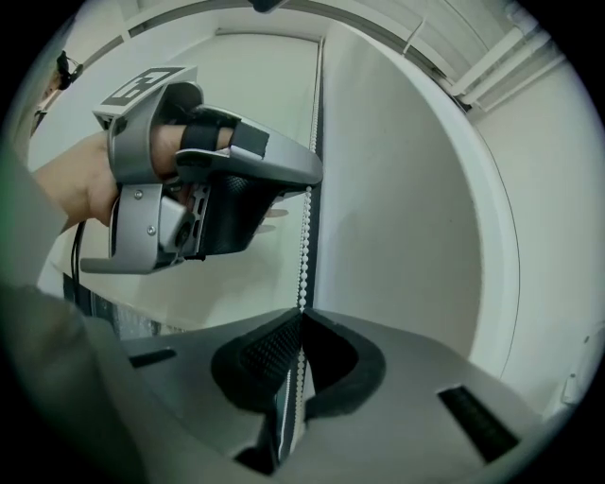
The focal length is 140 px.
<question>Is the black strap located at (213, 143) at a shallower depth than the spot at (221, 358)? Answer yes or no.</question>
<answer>no</answer>
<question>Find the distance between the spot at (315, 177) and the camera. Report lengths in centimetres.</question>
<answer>10.3 centimetres</answer>
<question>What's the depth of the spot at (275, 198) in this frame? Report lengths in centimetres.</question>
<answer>11.3 centimetres</answer>
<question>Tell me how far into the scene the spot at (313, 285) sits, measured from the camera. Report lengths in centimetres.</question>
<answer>24.2 centimetres</answer>
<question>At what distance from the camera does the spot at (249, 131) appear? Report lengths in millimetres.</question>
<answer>66 millimetres</answer>
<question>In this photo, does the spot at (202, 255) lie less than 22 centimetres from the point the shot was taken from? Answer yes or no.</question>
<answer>yes</answer>
